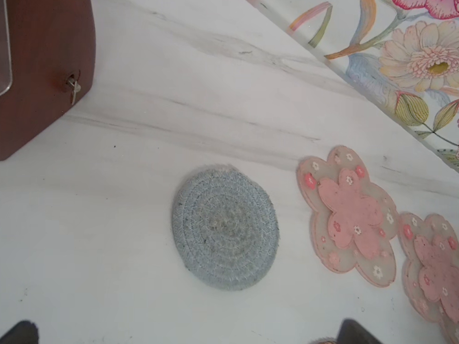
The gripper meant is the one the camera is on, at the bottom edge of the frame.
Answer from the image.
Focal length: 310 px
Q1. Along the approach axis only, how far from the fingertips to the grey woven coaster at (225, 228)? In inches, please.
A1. about 6 in

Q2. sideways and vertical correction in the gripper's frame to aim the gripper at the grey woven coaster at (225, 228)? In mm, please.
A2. right by 36 mm, down by 86 mm

